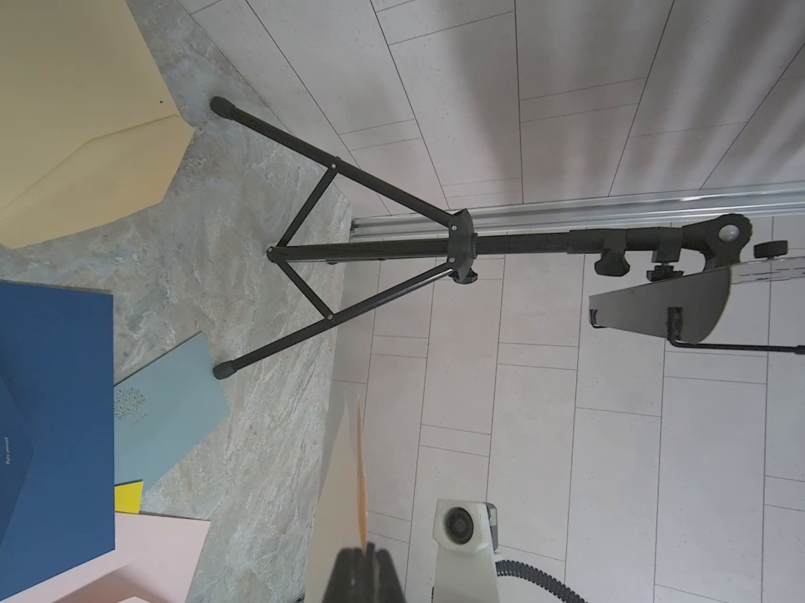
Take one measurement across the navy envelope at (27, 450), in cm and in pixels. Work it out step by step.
Actual size ≈ 22.2 cm
Edges: (25, 284), (29, 586)
Size in pixels = √((29 − 25)² + (586 − 284)²) = 302 px
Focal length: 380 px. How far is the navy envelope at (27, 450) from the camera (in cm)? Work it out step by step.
Distance = focal length × actual size / size in pixels = 380 × 22.2 / 302 = 27.9 cm
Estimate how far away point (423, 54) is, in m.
0.414
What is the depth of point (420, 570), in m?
0.693
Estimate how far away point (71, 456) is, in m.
0.318
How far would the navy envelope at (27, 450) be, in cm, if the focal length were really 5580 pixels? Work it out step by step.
Distance = focal length × actual size / size in pixels = 5580 × 22.2 / 302 = 410.2 cm
